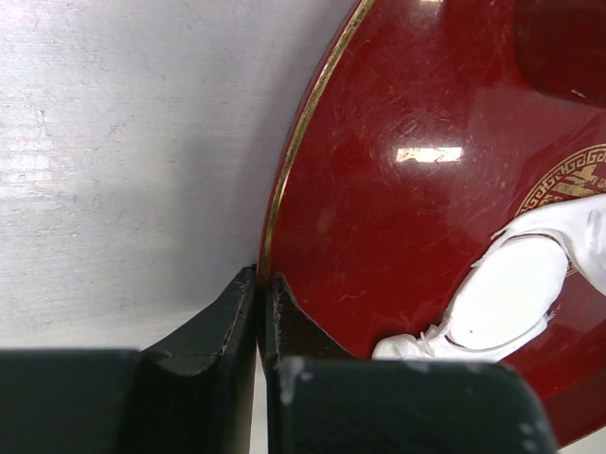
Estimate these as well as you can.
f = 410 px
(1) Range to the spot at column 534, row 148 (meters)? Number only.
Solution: 0.160
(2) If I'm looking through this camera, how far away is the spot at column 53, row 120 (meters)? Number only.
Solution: 0.106
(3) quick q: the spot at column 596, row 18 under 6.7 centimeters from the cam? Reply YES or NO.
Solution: NO
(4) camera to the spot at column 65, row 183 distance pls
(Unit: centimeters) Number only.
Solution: 11.4
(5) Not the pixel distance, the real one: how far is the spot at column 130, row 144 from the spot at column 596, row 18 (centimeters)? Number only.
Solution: 13.5
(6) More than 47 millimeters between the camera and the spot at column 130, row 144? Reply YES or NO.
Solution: YES
